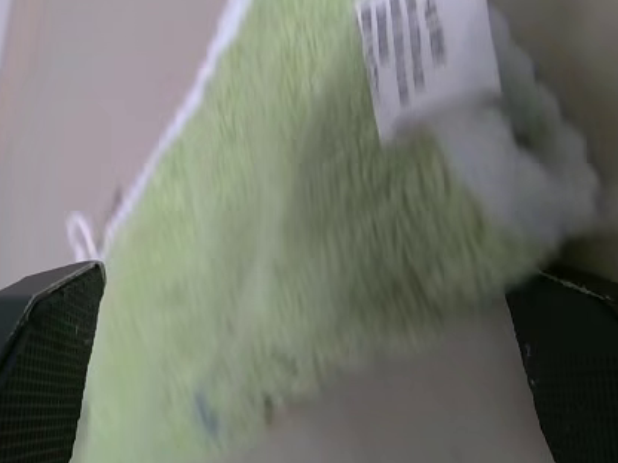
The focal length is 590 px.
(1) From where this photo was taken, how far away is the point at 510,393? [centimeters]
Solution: ~9.3 centimeters
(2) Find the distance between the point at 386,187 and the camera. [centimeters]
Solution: ~9.0 centimeters
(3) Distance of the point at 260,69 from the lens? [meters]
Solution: ~0.126 meters
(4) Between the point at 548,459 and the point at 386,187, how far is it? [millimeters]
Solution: ~47 millimeters
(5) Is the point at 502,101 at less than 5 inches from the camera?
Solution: Yes
